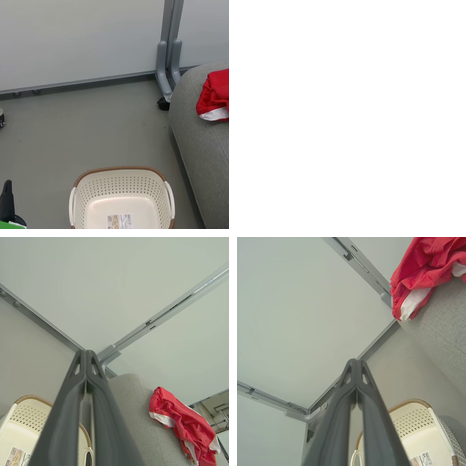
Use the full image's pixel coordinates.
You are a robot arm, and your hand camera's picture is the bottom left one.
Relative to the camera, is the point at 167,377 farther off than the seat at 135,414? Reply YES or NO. YES
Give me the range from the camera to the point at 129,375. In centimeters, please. 75.9cm
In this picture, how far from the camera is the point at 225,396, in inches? 172.5in
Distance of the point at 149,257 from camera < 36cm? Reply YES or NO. NO
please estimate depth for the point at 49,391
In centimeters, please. 66.8cm
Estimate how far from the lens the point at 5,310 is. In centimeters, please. 68.8cm
